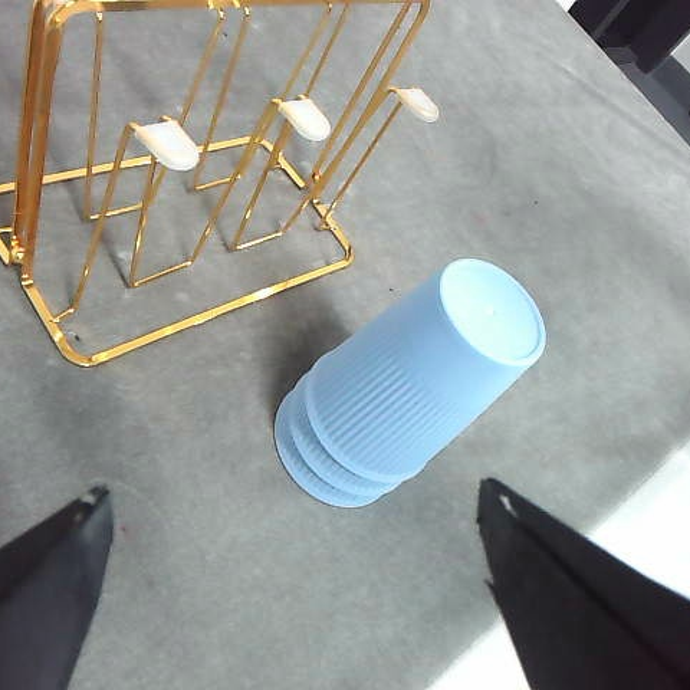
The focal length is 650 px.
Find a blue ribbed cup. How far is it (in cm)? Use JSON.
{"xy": [403, 387], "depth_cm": 29.6}
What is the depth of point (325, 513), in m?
0.376
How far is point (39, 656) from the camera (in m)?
0.095
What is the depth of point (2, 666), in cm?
8.5
